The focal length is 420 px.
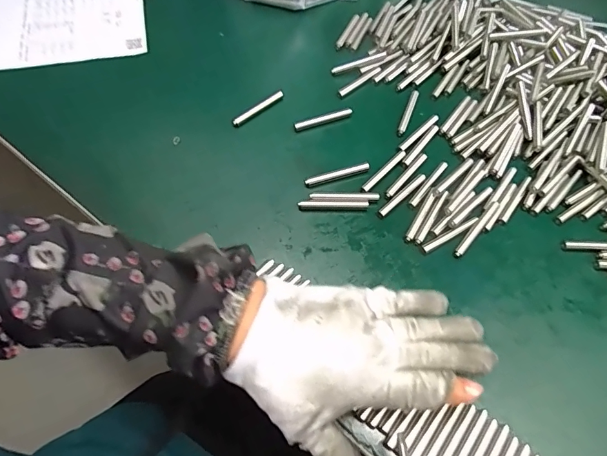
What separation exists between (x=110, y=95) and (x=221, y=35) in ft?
0.447

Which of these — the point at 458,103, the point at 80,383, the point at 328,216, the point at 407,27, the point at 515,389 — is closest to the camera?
the point at 515,389

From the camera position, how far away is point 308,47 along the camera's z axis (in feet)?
1.589

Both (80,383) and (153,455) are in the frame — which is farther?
(80,383)

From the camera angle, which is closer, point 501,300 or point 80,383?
point 501,300

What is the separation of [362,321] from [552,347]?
0.506ft

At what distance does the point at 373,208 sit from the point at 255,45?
0.247m

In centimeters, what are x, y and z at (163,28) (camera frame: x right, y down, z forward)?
(-15.4, -22.2, 48.1)

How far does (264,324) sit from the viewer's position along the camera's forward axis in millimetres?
242

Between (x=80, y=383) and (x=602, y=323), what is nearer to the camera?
(x=602, y=323)

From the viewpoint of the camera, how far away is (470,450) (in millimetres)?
257

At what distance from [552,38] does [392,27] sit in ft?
0.554

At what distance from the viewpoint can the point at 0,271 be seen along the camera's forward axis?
9.12 inches

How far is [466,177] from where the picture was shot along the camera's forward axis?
14.22 inches

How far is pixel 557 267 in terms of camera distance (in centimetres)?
32.5

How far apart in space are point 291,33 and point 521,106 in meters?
0.272

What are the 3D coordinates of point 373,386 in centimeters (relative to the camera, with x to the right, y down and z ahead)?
(4.2, 9.3, 24.2)

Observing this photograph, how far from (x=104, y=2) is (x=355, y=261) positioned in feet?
1.361

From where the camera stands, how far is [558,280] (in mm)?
319

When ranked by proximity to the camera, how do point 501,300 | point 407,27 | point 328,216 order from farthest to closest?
point 407,27, point 328,216, point 501,300

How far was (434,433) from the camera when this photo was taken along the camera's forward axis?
0.858 ft

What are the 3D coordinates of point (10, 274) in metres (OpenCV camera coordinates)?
(-0.152, 0.025, 0.234)

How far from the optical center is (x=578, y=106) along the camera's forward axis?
385 mm
